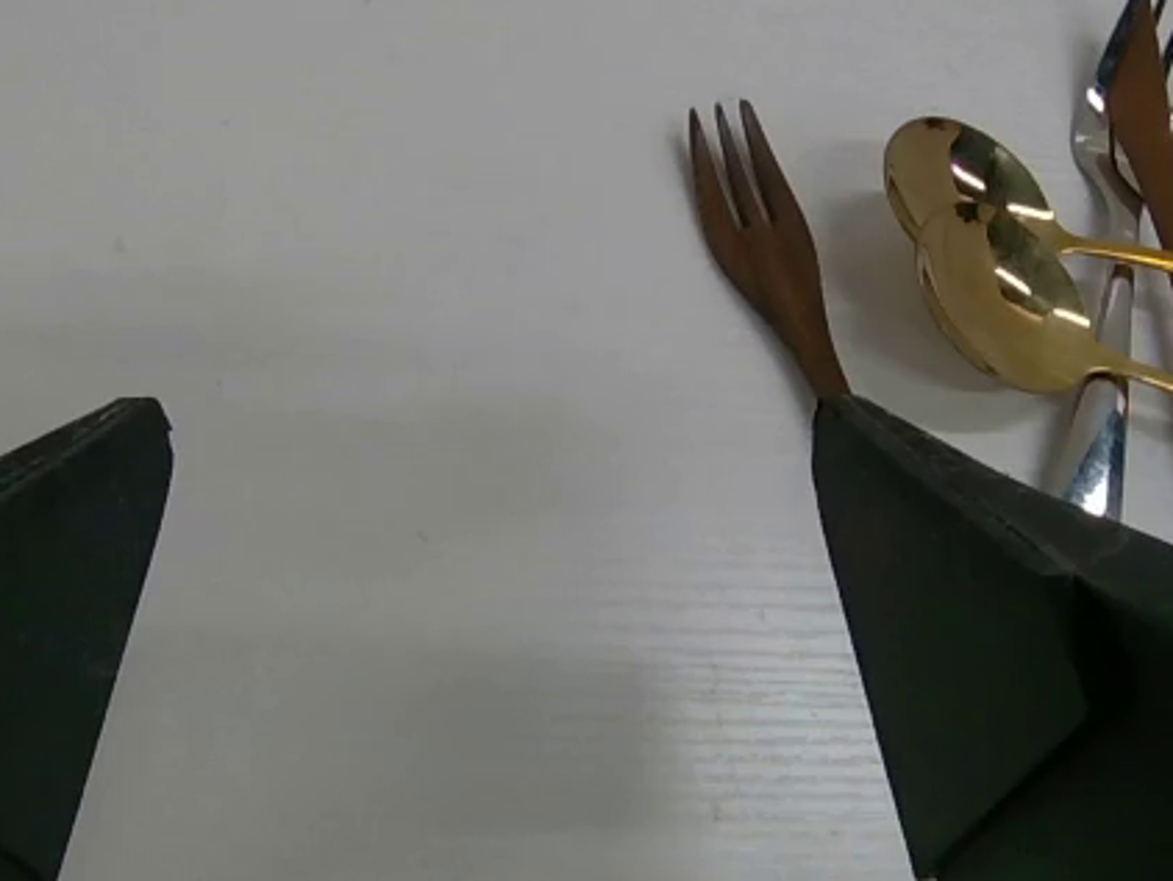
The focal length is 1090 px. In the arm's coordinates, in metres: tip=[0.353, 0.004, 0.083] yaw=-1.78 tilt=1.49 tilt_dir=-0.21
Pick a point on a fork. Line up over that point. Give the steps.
Fork: at (754, 229)
Spot straight below the gripper: (481, 590)
Offset right in the picture ≈ 0.061 m
Offset up in the picture ≈ 0.083 m
Picture right, in the arm's axes = (cos(yaw), sin(yaw)) = (cos(-1.78), sin(-1.78)) = (-0.208, -0.978)
Picture up, in the arm's axes = (-sin(yaw), cos(yaw)) = (0.978, -0.208)
Move = offset right × picture right + offset up × picture up = 0.061 × (-0.208, -0.978) + 0.083 × (0.978, -0.208) = (0.068, -0.077) m
New position = tip + move = (0.353, 0.004) + (0.068, -0.077) = (0.421, -0.073) m
Distance to move = √(0.068² + (-0.077)²) = 0.103 m
Lined up before moving (within 0.02 m)? 0.103 ≥ 0.02, so no
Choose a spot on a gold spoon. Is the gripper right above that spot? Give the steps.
Gold spoon: at (1002, 298)
Spot straight below the gripper: (481, 590)
Offset right in the picture ≈ 0.103 m
Offset up in the picture ≈ 0.051 m
Picture right, in the arm's axes = (cos(yaw), sin(yaw)) = (cos(-1.78), sin(-1.78)) = (-0.208, -0.978)
Picture up, in the arm's axes = (-sin(yaw), cos(yaw)) = (0.978, -0.208)
Move = offset right × picture right + offset up × picture up = 0.103 × (-0.208, -0.978) + 0.051 × (0.978, -0.208) = (0.028, -0.111) m
New position = tip + move = (0.353, 0.004) + (0.028, -0.111) = (0.381, -0.107) m
Distance to move = √(0.028² + (-0.111)²) = 0.114 m
Lined up (within 0.02 m)? 0.114 ≥ 0.02, so no
